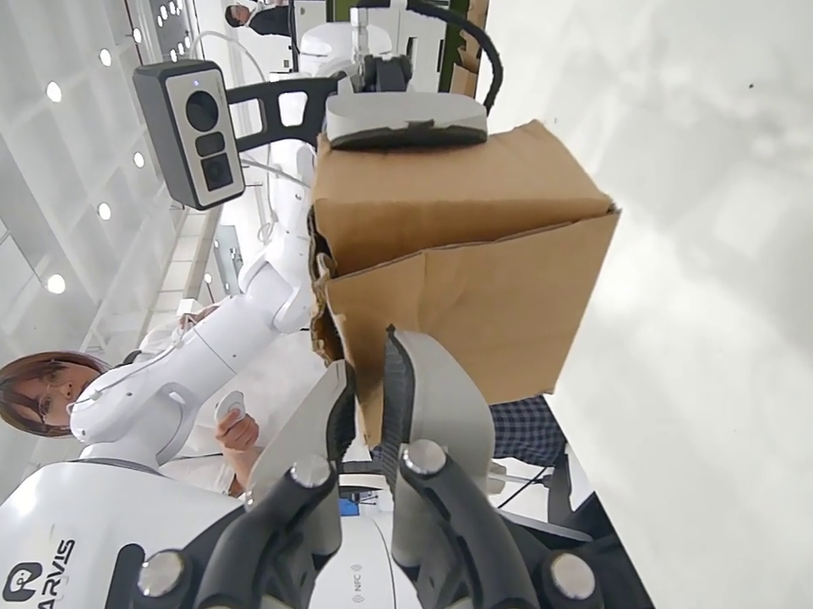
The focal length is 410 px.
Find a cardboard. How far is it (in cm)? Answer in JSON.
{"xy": [479, 248], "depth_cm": 11.6}
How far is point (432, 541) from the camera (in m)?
0.080
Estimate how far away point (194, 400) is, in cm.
54.1
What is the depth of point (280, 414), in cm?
85.9
